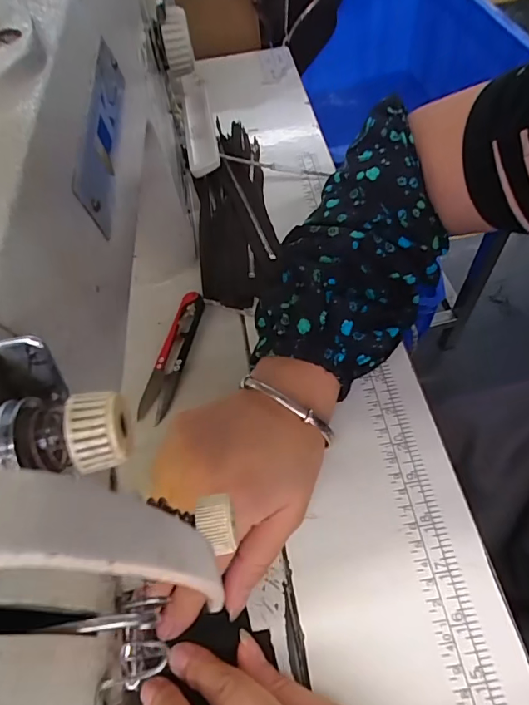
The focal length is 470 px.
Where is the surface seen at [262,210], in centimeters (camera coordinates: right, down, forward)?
(-0.2, -12.7, 41.7)

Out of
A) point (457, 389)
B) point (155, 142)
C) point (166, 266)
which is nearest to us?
point (155, 142)

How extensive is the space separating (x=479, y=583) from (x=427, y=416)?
3.92 inches

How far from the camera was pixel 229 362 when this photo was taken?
1.131 feet

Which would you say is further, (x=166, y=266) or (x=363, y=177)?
(x=166, y=266)

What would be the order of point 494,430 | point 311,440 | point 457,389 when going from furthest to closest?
point 457,389, point 494,430, point 311,440

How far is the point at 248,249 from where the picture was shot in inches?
15.10

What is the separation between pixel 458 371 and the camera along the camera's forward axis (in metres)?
1.13

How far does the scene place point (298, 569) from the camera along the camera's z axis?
0.868ft

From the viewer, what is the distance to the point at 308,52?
0.64 metres

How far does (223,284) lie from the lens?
0.37 m

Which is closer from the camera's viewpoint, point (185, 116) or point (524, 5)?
point (185, 116)

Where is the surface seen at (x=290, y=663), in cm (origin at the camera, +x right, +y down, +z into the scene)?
(1.4, 16.2, 24.3)

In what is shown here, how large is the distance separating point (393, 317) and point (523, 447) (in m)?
0.24

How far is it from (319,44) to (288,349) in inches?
22.78

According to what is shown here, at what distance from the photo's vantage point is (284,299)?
29.9 centimetres

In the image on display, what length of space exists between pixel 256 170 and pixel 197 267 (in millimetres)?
112

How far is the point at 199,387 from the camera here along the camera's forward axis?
33.1 cm

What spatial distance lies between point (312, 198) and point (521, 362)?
0.87 metres

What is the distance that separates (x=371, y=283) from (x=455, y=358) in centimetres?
93.2

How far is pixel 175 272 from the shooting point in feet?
1.25

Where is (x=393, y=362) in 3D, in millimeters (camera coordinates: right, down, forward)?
(90, 7, 325)

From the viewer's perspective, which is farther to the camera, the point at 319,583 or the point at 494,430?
the point at 494,430
